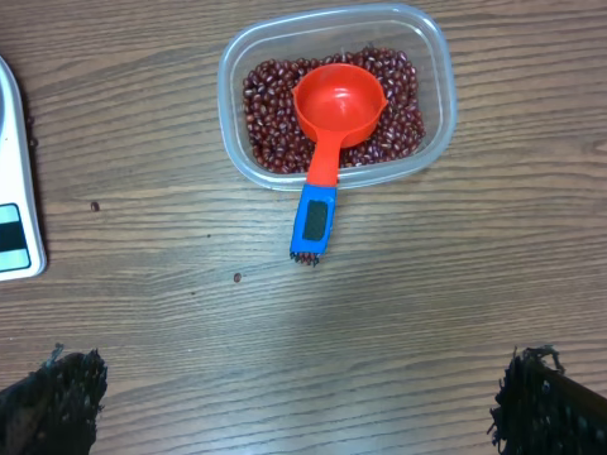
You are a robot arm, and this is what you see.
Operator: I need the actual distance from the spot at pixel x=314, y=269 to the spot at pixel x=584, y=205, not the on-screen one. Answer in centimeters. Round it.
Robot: 24 centimeters.
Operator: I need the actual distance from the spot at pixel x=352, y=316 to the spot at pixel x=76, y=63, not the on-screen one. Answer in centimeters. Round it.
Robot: 33 centimeters.
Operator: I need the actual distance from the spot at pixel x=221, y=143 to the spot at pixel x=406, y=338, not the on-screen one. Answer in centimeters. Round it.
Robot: 23 centimeters.
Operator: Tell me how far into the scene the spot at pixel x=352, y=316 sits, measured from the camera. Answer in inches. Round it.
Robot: 14 inches.
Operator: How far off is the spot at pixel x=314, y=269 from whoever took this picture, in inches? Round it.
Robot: 14 inches.
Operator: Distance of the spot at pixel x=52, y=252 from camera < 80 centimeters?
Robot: Yep.
